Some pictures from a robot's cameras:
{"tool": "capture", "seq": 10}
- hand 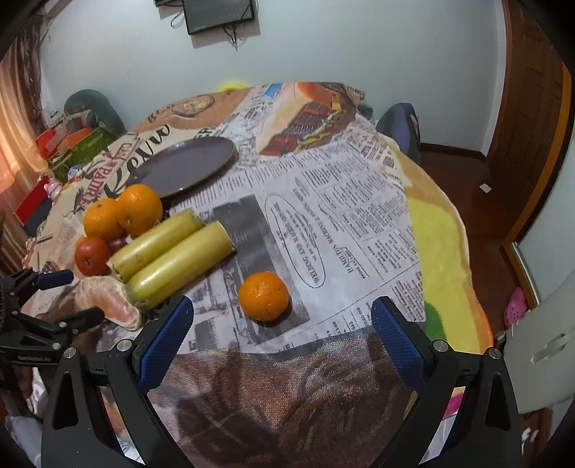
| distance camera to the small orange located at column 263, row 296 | 5.9 inches |
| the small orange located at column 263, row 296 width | 1.4 inches |
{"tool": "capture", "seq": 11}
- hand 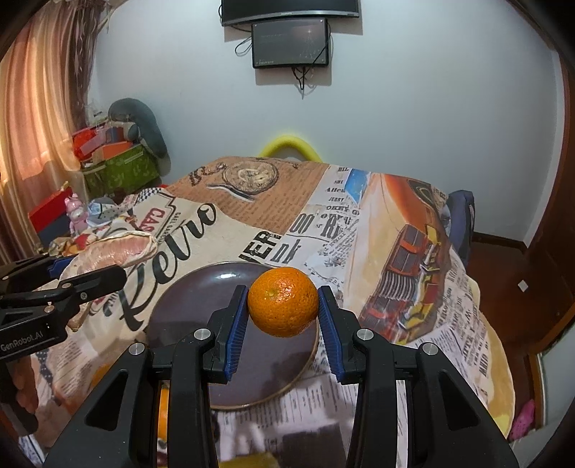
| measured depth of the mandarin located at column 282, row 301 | 3.9 inches |
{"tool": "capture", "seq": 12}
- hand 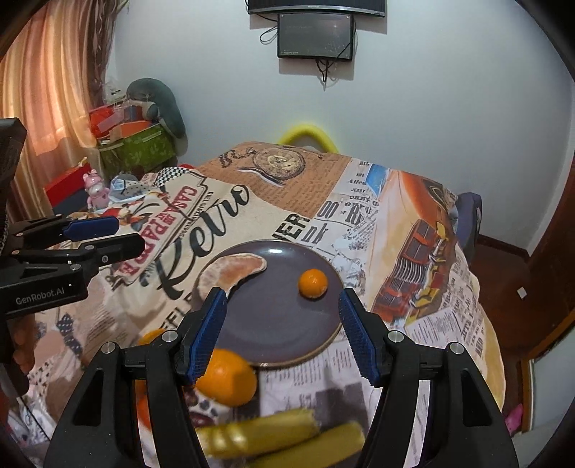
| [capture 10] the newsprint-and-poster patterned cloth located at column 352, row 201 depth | 9.5 inches |
